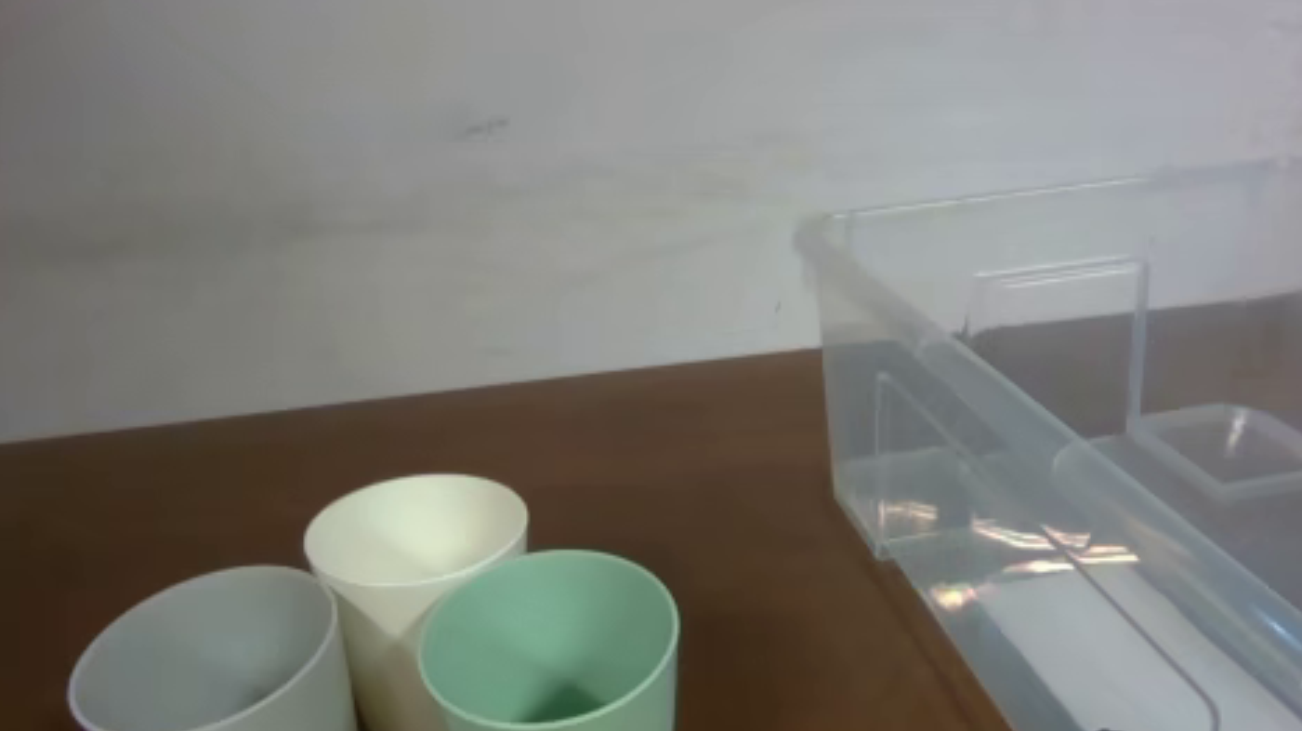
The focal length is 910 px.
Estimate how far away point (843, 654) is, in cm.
36.7
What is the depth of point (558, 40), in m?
0.537
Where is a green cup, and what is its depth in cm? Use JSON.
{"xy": [553, 631], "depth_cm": 30.5}
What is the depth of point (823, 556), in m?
0.426
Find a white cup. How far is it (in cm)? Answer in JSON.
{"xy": [213, 671], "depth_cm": 30.5}
